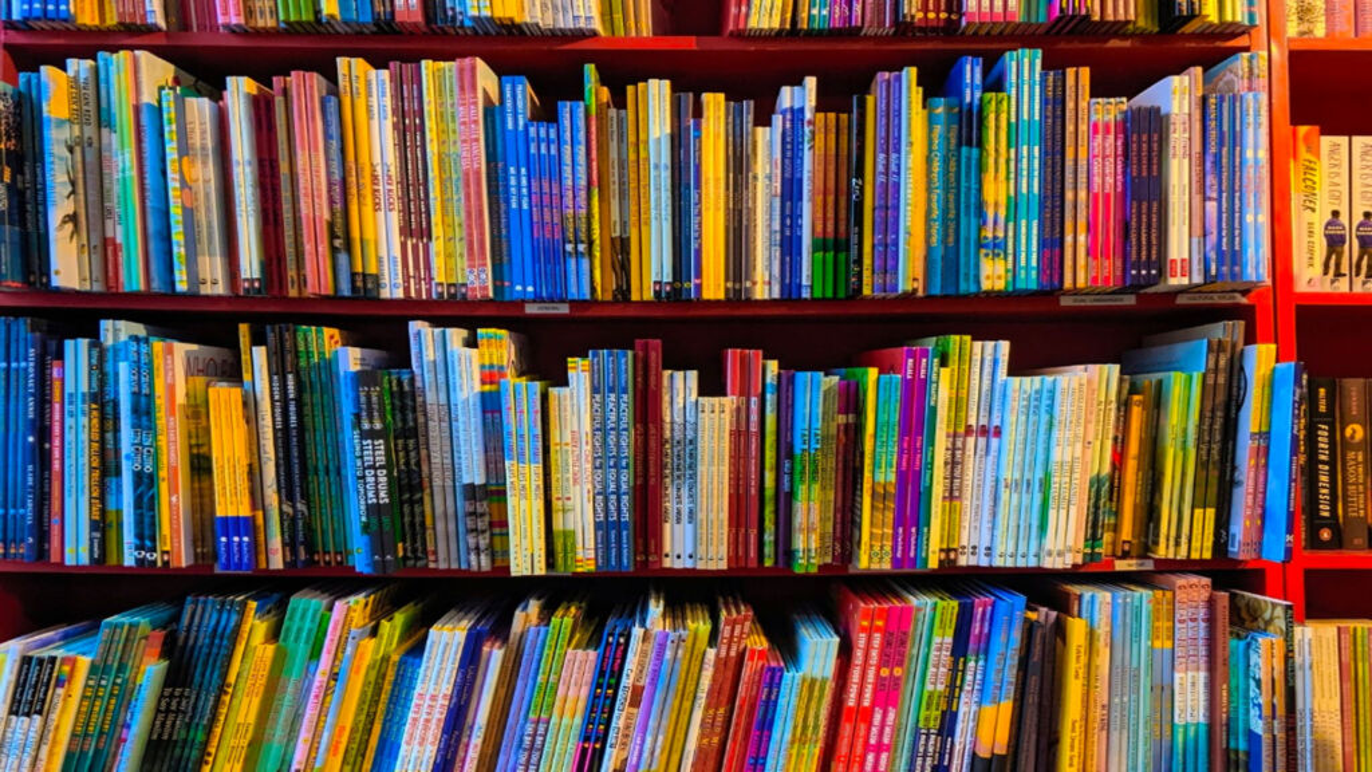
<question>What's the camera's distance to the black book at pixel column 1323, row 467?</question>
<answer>The camera is 93.3 cm from the black book at pixel column 1323, row 467.</answer>
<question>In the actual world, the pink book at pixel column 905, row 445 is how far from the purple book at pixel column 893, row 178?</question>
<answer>Looks like 26.7 cm.</answer>
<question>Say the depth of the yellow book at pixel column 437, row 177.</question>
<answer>It's about 88.9 cm away.</answer>
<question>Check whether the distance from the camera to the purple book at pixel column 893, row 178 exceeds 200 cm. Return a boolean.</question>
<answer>false</answer>
